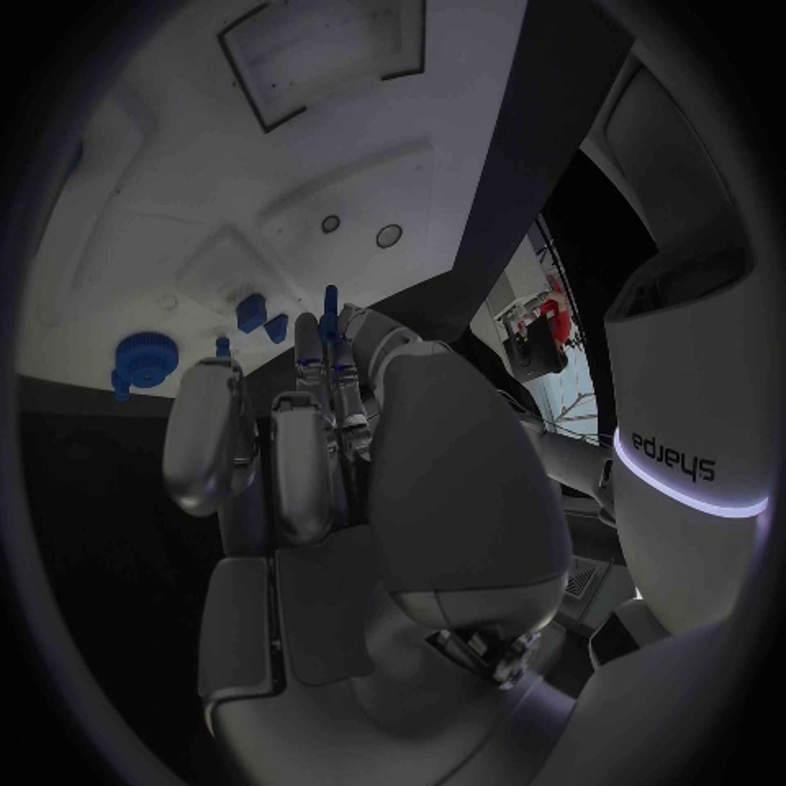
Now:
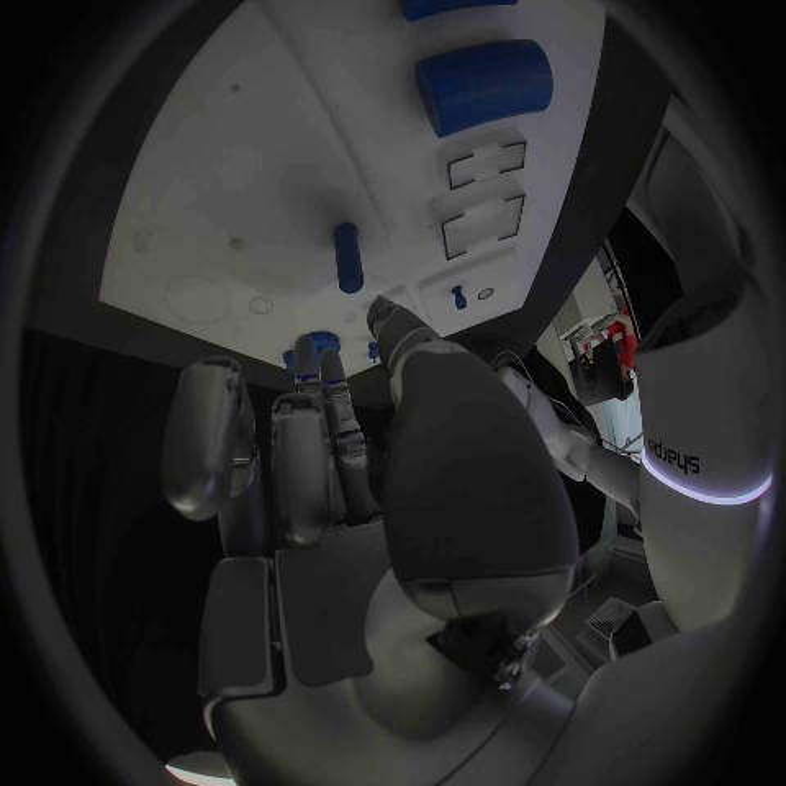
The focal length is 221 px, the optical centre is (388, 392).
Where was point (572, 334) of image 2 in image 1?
[505, 314]
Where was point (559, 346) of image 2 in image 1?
[492, 326]
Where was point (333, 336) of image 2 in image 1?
[161, 336]
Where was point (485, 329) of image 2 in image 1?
[403, 304]
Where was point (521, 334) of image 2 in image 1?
[453, 313]
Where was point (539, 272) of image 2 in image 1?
[476, 208]
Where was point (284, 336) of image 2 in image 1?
[99, 348]
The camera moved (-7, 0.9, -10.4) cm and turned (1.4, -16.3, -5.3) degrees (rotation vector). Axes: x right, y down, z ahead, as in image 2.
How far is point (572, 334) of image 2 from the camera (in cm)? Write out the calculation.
Same point in image 1: (505, 314)
Lens distortion: too large to triangulate
Depth ≈ 134.9 cm
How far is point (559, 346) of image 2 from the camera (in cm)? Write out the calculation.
Same point in image 1: (492, 326)
Lens distortion: too large to triangulate
Depth ≈ 134.3 cm
